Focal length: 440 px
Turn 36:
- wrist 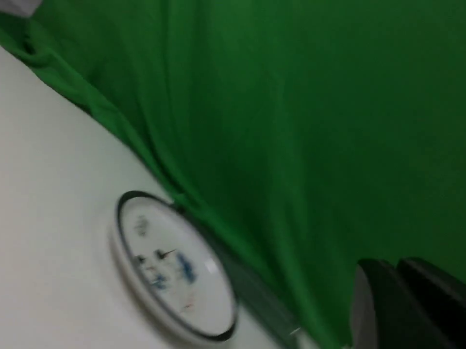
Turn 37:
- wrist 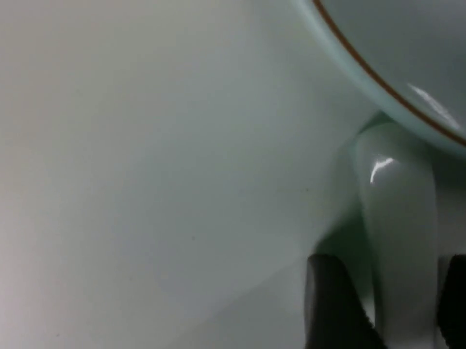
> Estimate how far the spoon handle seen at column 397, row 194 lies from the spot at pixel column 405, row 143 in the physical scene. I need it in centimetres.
1.3 cm
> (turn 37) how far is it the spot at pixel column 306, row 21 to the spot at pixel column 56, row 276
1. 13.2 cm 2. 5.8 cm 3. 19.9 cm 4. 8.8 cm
4
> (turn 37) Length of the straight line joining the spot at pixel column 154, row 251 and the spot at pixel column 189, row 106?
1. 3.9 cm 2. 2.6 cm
1
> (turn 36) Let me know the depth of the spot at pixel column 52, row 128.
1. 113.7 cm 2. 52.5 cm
2
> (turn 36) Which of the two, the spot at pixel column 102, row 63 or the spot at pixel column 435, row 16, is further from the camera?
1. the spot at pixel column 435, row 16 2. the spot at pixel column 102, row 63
2
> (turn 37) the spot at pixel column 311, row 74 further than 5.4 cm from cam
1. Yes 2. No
1
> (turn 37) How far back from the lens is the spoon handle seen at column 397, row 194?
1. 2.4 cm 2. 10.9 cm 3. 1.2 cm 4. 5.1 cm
2
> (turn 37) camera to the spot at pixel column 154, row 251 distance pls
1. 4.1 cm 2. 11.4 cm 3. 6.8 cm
2
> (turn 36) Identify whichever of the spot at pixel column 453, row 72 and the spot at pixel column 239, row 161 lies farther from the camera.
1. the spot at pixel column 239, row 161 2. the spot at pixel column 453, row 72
1
